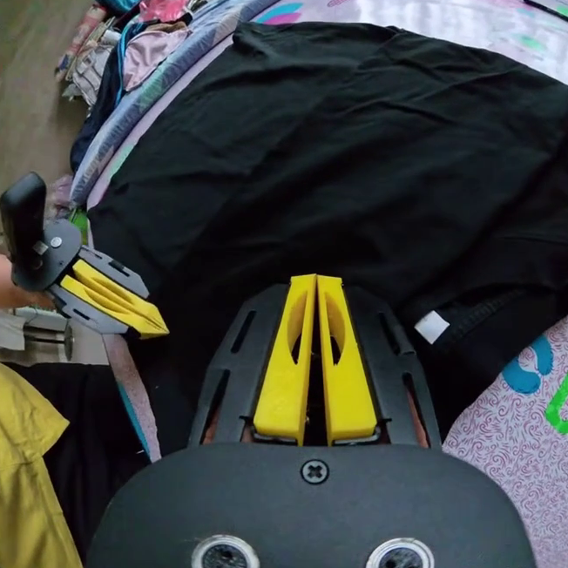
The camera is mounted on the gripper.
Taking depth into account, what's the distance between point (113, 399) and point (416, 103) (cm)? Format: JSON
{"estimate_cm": 53.4}
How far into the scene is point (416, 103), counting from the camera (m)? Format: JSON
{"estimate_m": 0.156}
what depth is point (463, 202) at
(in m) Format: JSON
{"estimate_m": 0.129}
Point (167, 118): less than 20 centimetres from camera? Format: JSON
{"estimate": false}
